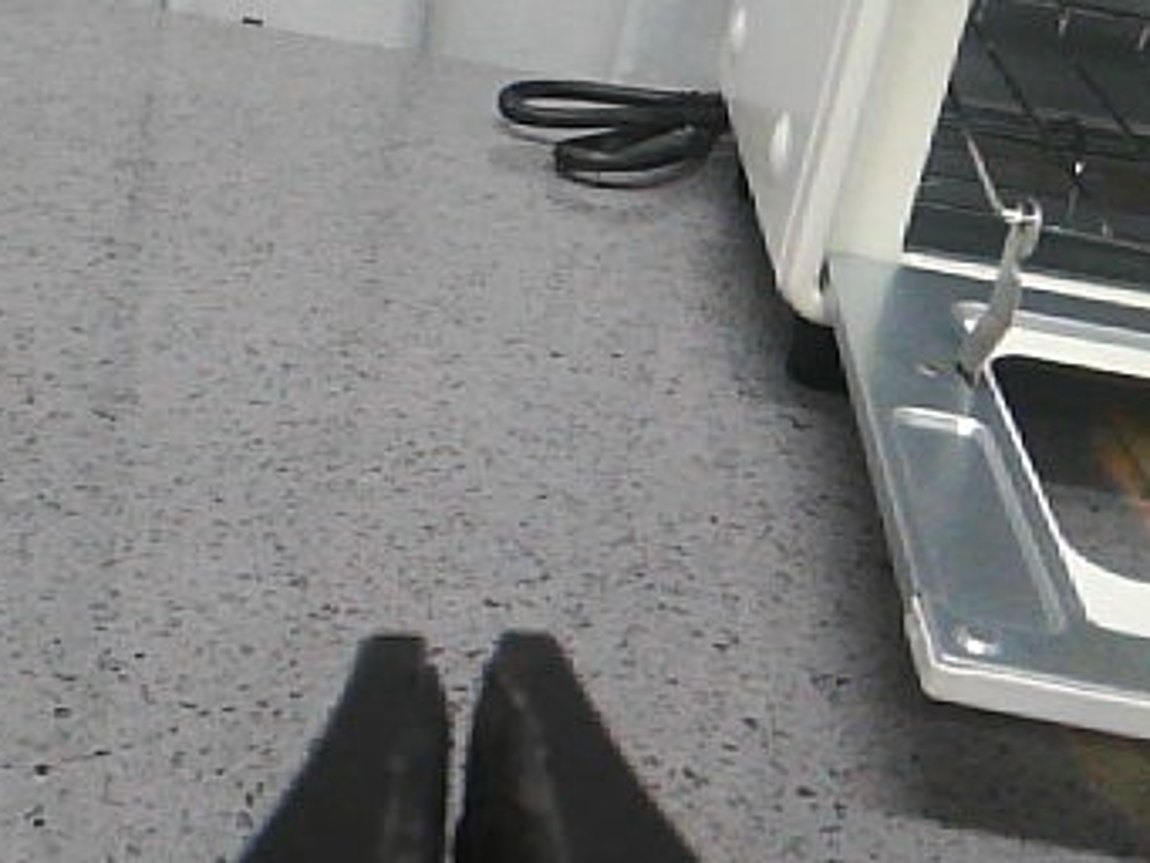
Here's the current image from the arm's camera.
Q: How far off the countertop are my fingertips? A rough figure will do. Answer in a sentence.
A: To bring its tips level with the countertop, the hand must descend 10cm.
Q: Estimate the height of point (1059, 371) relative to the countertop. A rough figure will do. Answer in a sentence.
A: Relative to the countertop, the height of point (1059, 371) is 3cm.
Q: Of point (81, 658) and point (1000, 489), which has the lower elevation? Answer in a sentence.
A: Of point (81, 658) and point (1000, 489), point (81, 658) is lower.
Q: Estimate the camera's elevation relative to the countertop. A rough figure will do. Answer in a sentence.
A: The lens's height over the countertop is 18cm.
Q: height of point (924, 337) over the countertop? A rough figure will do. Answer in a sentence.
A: Point (924, 337) is 4cm above the countertop.
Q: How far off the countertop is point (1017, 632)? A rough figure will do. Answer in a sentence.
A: Measured up from the countertop, point (1017, 632) is at 4cm.
